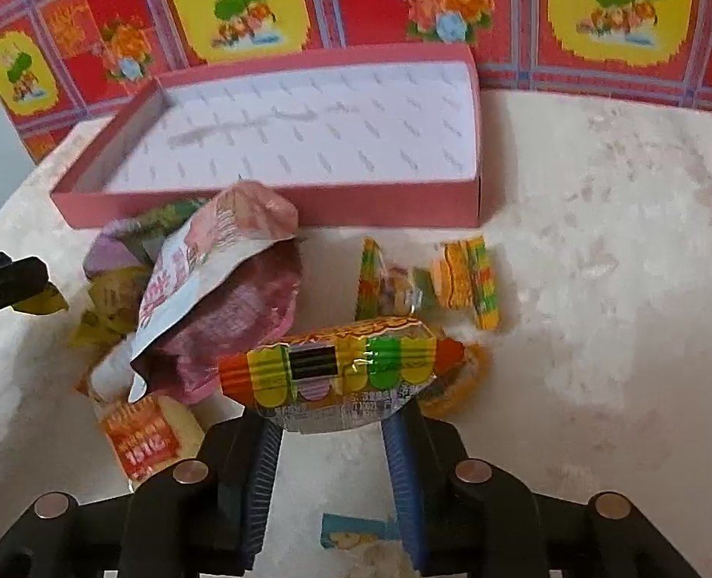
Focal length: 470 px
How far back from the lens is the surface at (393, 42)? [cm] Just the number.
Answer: 32.0
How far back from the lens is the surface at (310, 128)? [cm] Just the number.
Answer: 31.4
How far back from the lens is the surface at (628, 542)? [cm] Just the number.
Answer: 5.8
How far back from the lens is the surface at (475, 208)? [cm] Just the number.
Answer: 21.9
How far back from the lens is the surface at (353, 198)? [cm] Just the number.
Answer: 22.5
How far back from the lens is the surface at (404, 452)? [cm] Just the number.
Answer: 8.7
